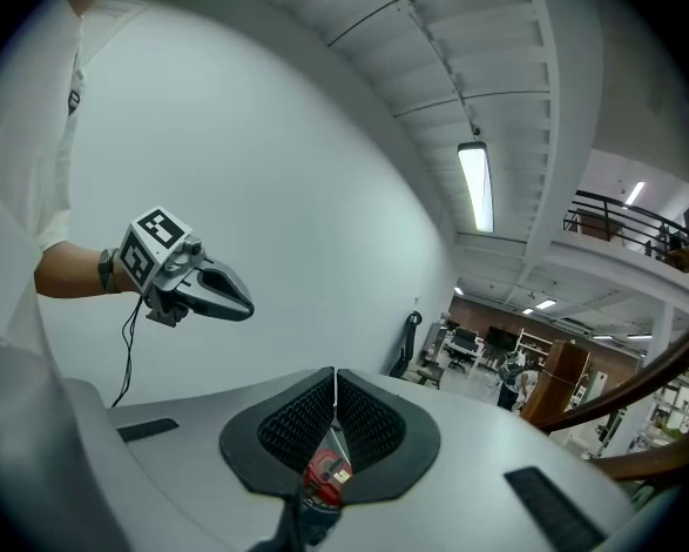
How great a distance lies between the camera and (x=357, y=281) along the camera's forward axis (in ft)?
4.034

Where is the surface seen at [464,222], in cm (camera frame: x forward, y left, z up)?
(230.8, -175.6, 78.8)

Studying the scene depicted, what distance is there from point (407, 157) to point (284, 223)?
1.240 m

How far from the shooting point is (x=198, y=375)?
63.1 centimetres

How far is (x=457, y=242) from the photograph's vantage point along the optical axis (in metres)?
2.673

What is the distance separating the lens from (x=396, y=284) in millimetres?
1605

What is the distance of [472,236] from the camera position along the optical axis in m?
2.514

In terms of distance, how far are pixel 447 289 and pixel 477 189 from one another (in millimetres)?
2101

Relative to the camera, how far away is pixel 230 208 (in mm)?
618

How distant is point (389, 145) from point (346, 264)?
0.955 metres

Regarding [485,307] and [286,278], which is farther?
[485,307]

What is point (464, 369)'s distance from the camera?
4534mm

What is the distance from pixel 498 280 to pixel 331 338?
463.1 centimetres

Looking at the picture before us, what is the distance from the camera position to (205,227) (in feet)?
1.872

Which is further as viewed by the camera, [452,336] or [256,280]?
[452,336]

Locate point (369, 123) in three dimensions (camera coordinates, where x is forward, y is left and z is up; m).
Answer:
(0.980, -0.174, 1.009)

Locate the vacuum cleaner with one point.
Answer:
(328, 473)
